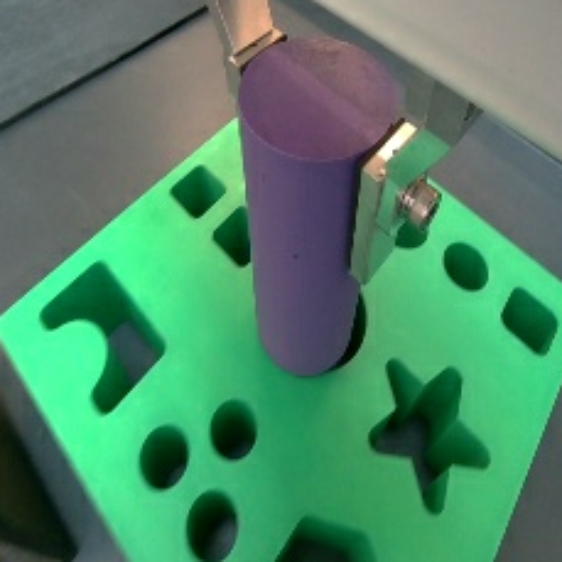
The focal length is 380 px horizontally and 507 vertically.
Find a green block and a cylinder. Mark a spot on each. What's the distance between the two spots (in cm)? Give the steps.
Green block: at (143, 357), depth: about 24.0 cm
Cylinder: at (307, 109), depth: about 11.5 cm
Difference across the image: about 12.2 cm
Depth difference = 24.0 - 11.5 = 12.5 cm
Total distance = sqrt(difference across the image^2 + depth difference^2) = sqrt(12.2^2 + 12.5^2) = 17.5 cm
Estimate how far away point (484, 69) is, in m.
0.070
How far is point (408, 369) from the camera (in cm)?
19.2
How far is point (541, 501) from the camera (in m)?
0.214
